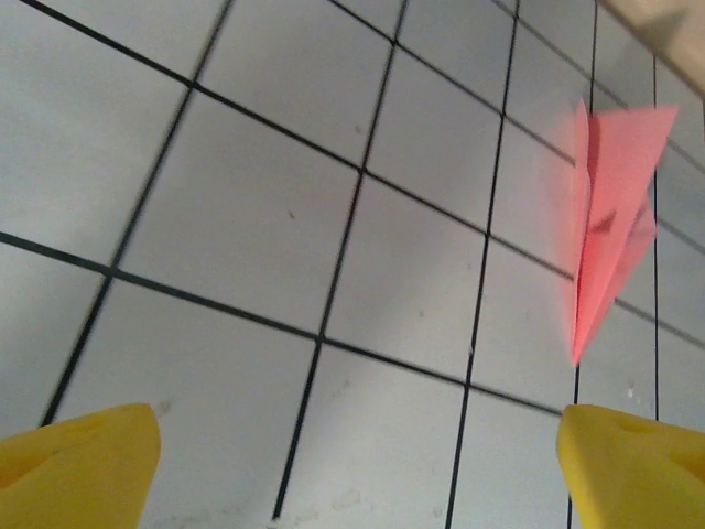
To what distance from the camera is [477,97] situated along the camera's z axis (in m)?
0.314

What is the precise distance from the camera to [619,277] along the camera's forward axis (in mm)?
331

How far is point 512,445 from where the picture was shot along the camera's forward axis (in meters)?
0.267

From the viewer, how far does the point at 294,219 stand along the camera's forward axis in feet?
0.742

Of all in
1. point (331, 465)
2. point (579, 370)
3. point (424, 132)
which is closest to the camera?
point (331, 465)

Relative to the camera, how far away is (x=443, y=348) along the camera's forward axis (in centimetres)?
25.6

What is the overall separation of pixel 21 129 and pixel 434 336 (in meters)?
0.221

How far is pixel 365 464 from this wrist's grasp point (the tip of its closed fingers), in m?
0.141

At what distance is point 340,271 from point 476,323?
0.321ft

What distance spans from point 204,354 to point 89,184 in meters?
0.087

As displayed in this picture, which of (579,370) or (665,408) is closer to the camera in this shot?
(579,370)

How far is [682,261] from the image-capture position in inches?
16.17

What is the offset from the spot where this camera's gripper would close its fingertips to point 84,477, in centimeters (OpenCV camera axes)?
(-4.5, 0.0, -2.4)

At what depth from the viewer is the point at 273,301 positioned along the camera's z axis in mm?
213

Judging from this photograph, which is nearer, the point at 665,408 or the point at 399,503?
the point at 399,503

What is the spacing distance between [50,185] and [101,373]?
0.079 meters

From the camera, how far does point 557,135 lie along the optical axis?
1.156 feet

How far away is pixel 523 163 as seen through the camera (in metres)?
0.324

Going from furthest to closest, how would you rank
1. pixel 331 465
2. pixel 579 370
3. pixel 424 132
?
pixel 579 370, pixel 424 132, pixel 331 465

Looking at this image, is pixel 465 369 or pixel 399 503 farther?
pixel 465 369

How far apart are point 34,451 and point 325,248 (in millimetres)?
170

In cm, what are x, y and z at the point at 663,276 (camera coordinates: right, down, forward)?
(28.3, 0.8, 38.9)

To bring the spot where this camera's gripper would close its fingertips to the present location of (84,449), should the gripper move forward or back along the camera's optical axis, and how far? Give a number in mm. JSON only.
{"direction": "back", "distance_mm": 23}

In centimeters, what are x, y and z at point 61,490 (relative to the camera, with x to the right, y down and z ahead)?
(-4.3, 3.4, 6.5)

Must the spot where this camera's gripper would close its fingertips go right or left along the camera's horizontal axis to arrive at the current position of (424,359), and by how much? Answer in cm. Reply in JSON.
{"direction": "right", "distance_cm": 4.1}

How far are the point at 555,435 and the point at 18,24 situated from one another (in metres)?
0.364

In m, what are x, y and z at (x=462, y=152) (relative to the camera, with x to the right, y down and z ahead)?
(0.076, -0.078, 0.295)
